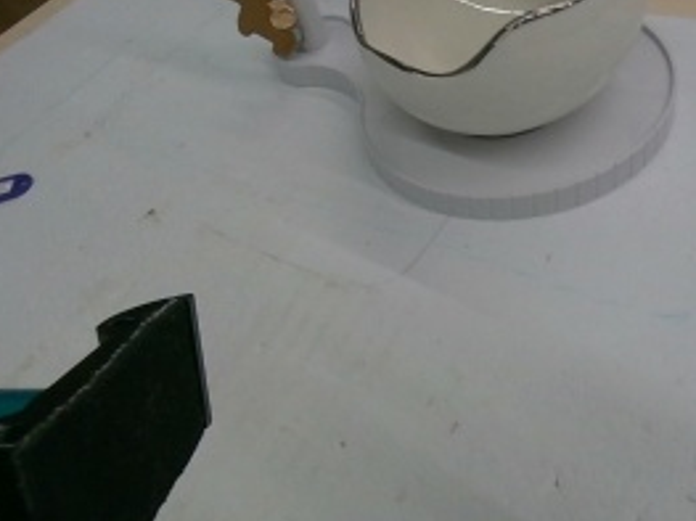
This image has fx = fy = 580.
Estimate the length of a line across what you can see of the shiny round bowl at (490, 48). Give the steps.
True size ≈ 11.1 cm
Edge pixels: (363, 55), (620, 55)
Apparent size = 620 - 363 = 257 px
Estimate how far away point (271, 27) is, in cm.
34.9
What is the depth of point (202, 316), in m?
0.28
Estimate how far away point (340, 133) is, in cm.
33.8
